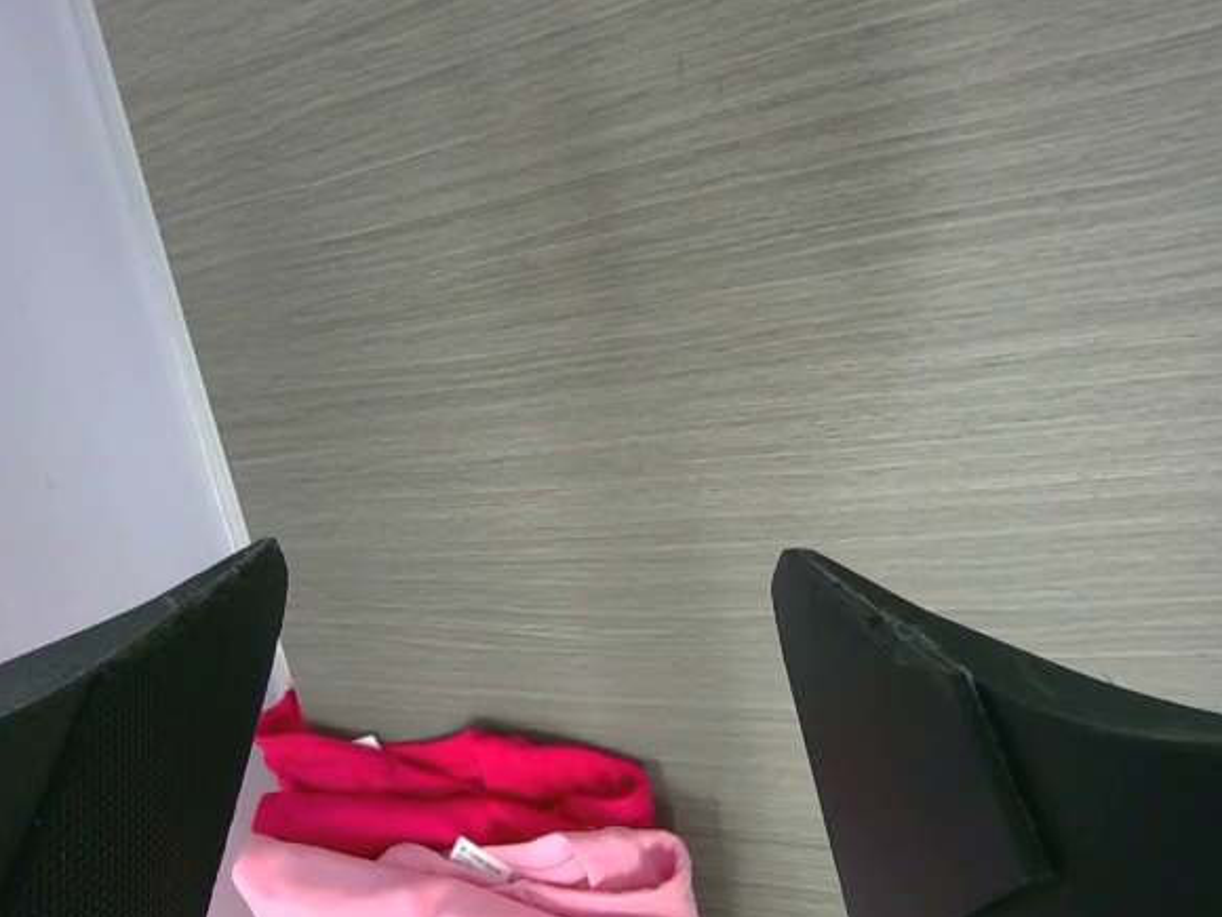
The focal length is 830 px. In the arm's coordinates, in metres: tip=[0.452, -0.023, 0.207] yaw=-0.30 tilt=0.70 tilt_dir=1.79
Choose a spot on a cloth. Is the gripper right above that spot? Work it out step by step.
Cloth: at (588, 896)
Spot straight below the gripper: (730, 380)
Gap right in the picture ≈ -0.041 m
Gap up in the picture ≈ -0.228 m
Picture right, in the arm's axes = (cos(yaw), sin(yaw)) = (cos(-0.30), sin(-0.30)) = (0.955, -0.296)
Picture up, in the arm's axes = (-sin(yaw), cos(yaw)) = (0.296, 0.955)
Move = gap right · picture right + gap up · picture up = -0.041 · (0.955, -0.296) + (-0.228) · (0.296, 0.955) = (-0.107, -0.206) m
Goal = tip + move = (0.452, -0.023) + (-0.107, -0.206) = (0.345, -0.229) m
Length of the move = √((-0.107)² + (-0.206)²) = 0.232 m
Lined up (within 0.02 m)? 0.232 ≥ 0.02, so no
